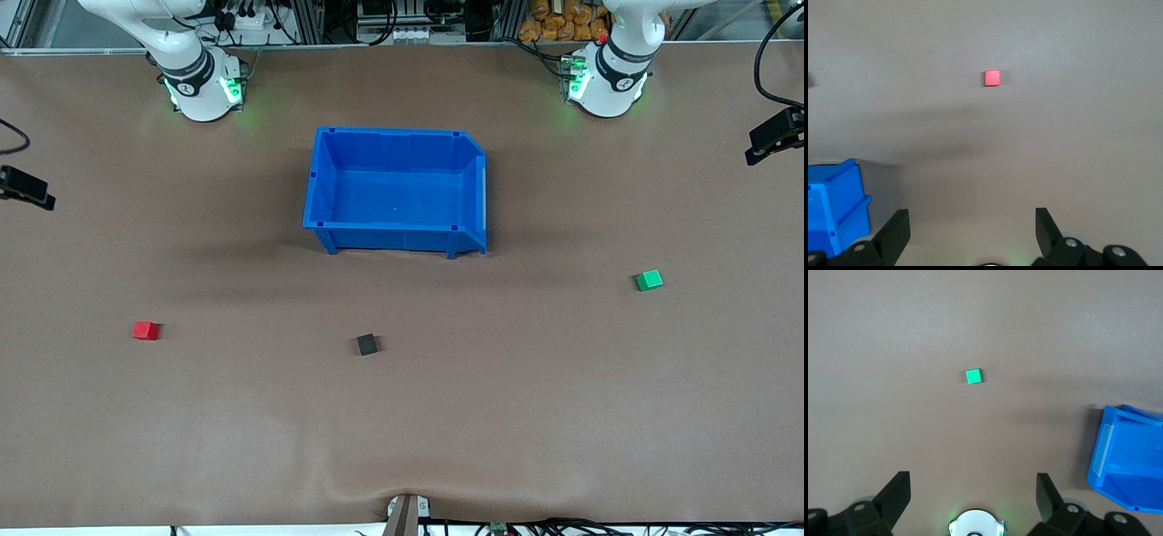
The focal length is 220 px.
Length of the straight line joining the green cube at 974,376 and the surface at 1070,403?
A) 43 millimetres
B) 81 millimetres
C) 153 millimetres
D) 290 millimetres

D

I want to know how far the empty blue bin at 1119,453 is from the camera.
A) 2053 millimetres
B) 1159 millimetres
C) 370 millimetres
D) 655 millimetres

D

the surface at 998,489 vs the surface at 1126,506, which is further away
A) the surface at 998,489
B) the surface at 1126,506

A

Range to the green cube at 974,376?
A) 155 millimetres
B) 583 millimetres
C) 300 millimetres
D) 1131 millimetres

B

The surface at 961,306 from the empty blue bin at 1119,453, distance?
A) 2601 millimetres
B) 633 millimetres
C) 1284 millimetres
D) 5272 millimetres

B

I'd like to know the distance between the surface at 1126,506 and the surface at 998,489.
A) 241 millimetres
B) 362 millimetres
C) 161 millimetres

B

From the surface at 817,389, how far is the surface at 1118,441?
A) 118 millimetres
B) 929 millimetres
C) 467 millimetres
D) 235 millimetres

B

